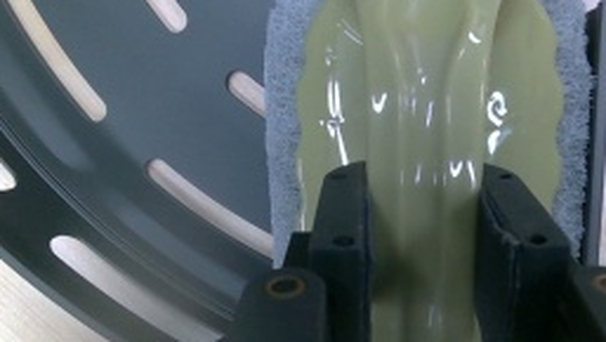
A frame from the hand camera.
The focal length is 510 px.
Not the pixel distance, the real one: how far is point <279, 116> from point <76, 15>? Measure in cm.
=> About 8.3 cm.
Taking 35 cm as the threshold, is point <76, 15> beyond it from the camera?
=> Nope.
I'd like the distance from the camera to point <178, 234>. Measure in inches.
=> About 7.1 in.
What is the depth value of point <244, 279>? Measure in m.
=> About 0.179 m.
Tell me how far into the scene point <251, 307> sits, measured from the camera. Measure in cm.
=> About 6.9 cm.
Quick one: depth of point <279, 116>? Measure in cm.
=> About 14.2 cm.
